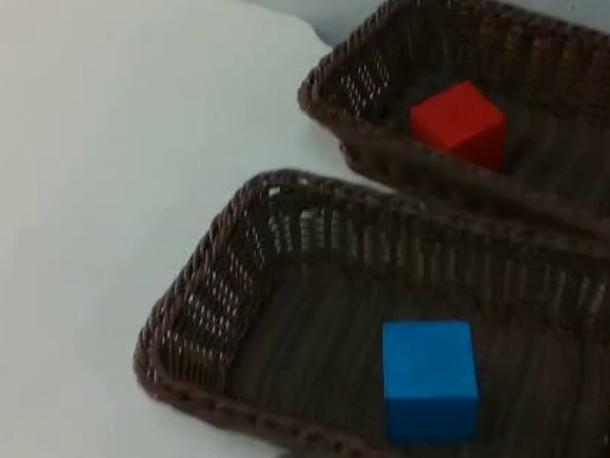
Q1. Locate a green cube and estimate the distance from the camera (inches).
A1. There isn't a green cube in this view.

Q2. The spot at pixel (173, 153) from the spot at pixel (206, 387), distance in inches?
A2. ~9.8 inches.

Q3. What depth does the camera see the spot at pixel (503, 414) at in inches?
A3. ~19.7 inches.

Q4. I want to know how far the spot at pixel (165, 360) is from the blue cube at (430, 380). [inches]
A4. ~5.9 inches.

